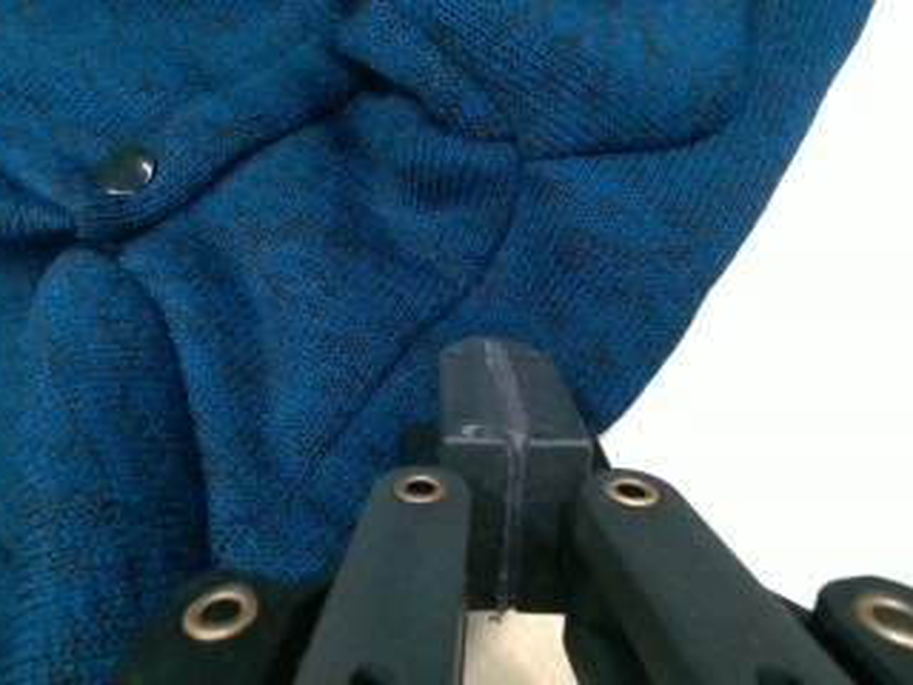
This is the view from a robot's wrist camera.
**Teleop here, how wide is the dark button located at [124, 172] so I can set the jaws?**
1.2 cm wide.

